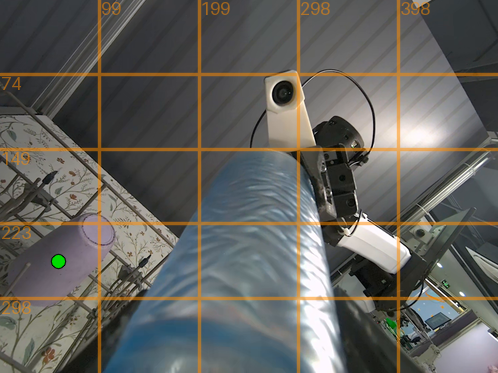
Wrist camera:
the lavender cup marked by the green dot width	7.0 cm
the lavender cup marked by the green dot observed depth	26.6 cm
